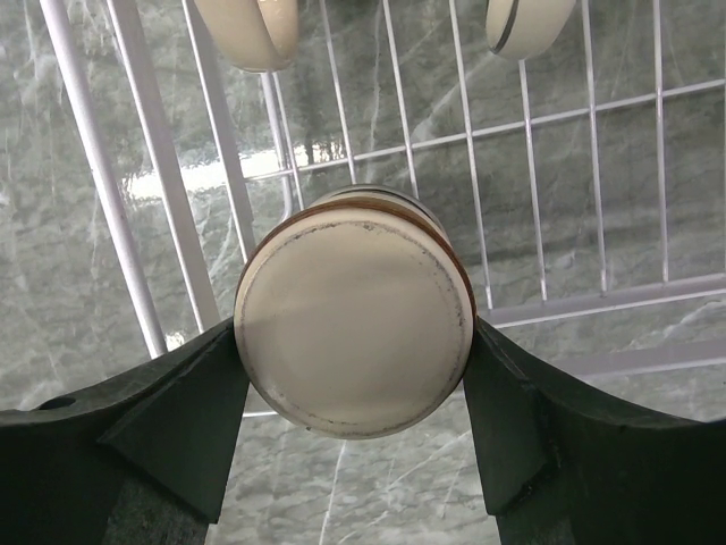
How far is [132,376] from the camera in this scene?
3.64 inches

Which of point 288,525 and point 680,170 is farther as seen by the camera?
point 288,525

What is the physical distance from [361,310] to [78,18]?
252mm

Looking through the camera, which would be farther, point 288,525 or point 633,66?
point 288,525

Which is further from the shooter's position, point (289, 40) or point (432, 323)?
point (289, 40)

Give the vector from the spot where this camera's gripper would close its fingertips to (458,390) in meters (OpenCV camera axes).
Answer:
(0.059, 0.055, 0.123)

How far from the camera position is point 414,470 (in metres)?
0.290

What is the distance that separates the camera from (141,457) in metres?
0.078

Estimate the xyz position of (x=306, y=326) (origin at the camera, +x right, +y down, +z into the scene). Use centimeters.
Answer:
(-1.7, 1.5, 12.0)

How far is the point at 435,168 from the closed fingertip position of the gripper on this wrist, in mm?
125

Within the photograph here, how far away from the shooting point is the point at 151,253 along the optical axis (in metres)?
0.273

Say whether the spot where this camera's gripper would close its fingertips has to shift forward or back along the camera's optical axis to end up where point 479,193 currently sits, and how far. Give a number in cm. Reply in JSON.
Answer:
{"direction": "forward", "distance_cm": 9.4}

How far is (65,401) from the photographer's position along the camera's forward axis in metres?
0.078

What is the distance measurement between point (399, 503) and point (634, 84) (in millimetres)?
285

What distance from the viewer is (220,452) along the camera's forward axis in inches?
4.59

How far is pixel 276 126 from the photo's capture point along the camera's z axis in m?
0.246

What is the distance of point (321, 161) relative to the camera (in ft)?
0.814

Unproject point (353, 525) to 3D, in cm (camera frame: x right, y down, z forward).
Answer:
(-1.3, 17.7, 30.6)

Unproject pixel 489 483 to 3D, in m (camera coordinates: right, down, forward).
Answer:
(0.030, 0.054, 0.112)

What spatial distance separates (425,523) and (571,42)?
0.303 metres

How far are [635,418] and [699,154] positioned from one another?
0.726 ft

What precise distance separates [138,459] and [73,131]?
254mm

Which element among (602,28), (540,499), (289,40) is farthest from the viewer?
(602,28)

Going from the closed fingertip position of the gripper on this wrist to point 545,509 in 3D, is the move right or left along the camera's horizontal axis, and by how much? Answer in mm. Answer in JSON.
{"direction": "right", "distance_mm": 35}

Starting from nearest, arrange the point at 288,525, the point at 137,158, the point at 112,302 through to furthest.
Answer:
the point at 137,158, the point at 112,302, the point at 288,525

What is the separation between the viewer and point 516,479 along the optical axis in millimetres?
91

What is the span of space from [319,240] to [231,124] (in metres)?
0.169
